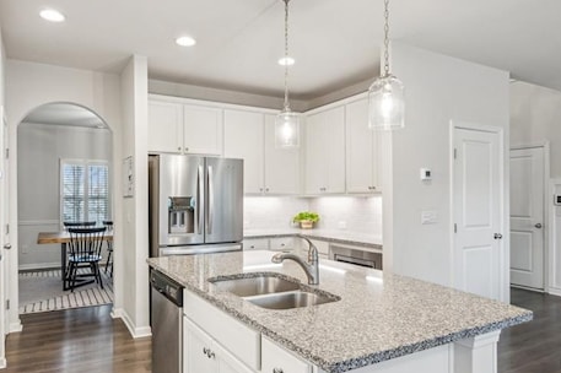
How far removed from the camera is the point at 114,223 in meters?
4.44

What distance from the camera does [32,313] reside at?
4.34m

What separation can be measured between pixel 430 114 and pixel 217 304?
3051 millimetres

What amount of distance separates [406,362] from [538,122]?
588cm

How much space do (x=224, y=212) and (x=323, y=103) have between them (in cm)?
229

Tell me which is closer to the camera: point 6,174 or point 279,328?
point 279,328

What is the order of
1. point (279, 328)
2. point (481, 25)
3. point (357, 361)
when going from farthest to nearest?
point (481, 25) → point (279, 328) → point (357, 361)

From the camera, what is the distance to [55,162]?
734cm

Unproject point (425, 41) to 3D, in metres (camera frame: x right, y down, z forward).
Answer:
(1.24, -1.26, 3.70)

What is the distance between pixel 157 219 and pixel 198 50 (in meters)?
1.63

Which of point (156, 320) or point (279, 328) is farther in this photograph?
point (156, 320)

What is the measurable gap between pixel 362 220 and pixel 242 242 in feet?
4.94

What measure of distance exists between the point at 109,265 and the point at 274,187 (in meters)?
4.05

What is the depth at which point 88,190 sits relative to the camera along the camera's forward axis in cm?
763

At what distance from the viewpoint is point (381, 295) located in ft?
6.08

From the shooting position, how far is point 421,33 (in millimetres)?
3534

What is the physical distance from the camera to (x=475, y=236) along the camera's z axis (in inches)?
167

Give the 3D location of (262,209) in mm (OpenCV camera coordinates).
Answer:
(-257, 306, 5390)

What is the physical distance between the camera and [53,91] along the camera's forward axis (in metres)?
3.98

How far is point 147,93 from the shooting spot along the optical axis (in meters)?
4.28

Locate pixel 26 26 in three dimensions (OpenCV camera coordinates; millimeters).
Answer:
(-1998, -1258, 3067)

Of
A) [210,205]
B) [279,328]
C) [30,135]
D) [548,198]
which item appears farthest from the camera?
[30,135]

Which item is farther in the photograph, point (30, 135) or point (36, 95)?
point (30, 135)
